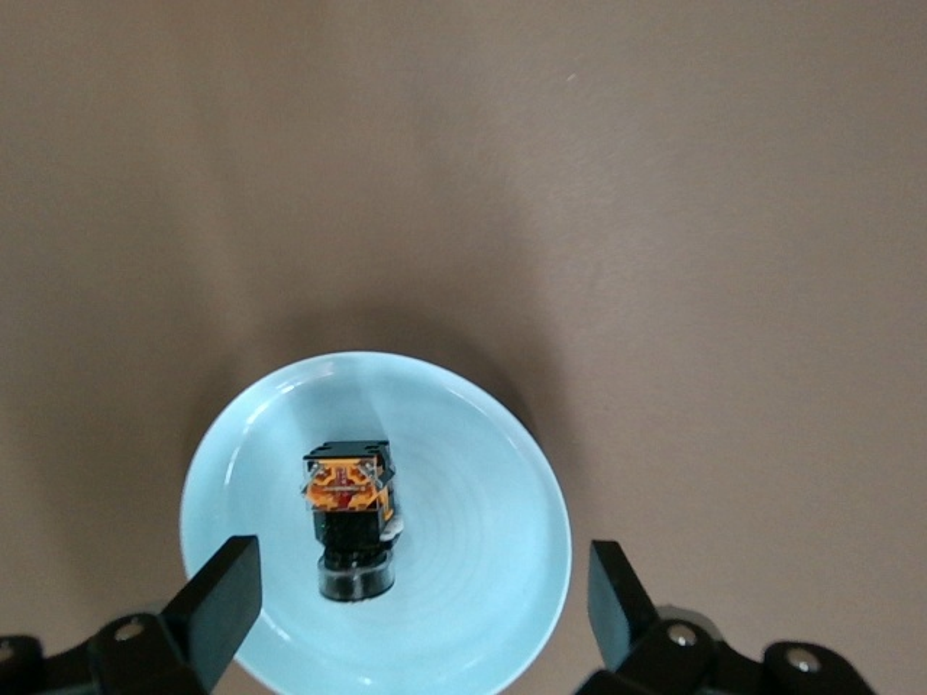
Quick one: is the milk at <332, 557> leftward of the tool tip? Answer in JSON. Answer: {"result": null}
Find the orange switch and give the pixel. Answer in JSON. Answer: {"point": [349, 513]}
Do you have the blue plate in sight? Answer in JSON. Answer: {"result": true}
